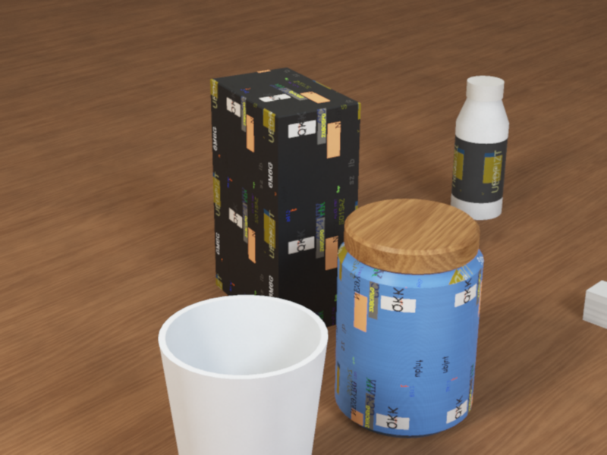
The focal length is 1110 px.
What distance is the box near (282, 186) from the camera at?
The box near (282, 186) sits about 27.6 in away.
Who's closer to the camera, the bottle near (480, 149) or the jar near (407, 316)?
I'd say the jar.
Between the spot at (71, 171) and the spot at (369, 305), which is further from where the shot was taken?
The spot at (71, 171), I'd say.
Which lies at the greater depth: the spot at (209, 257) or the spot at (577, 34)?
The spot at (577, 34), I'd say.
